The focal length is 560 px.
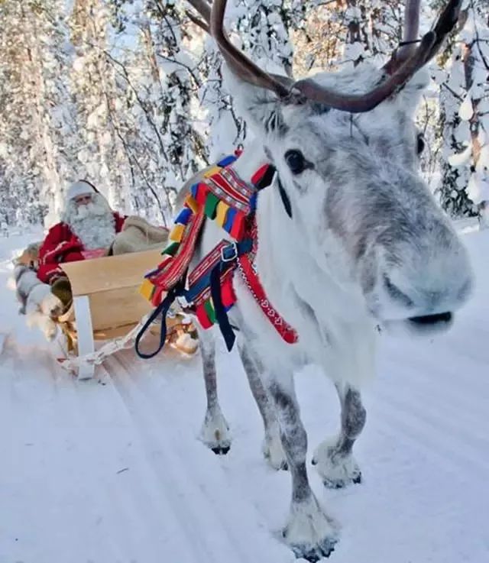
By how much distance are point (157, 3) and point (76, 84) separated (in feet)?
63.9

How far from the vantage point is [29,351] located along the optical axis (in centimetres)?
620

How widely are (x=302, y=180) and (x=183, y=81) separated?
6.92 meters

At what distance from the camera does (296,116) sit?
1.82 metres

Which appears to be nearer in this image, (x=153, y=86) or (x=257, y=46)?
(x=257, y=46)

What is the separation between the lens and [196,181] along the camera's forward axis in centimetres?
389

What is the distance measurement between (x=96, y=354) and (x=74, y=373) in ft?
1.69

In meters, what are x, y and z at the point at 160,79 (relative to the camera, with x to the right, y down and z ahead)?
(-1.30, -3.11, 8.70)

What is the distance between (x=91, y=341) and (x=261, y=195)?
2941mm

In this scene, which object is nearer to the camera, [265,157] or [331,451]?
[265,157]

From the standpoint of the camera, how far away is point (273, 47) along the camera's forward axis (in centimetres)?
679

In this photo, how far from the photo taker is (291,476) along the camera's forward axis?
296 cm

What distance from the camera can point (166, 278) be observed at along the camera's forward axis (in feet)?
11.4

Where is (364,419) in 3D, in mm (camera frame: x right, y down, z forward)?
(634, 729, 2990)

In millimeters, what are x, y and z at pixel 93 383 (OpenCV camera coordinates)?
(-1335, 899, 4992)

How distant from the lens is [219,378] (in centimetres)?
484

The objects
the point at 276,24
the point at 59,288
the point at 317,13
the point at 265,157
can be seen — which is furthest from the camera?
the point at 317,13

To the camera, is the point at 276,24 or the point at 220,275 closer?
the point at 220,275

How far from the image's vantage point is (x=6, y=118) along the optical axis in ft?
89.9

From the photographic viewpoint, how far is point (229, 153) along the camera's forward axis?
270 inches

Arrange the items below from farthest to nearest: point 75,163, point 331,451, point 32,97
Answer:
point 75,163
point 32,97
point 331,451

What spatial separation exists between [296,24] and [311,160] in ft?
21.6

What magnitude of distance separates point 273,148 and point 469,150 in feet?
29.1
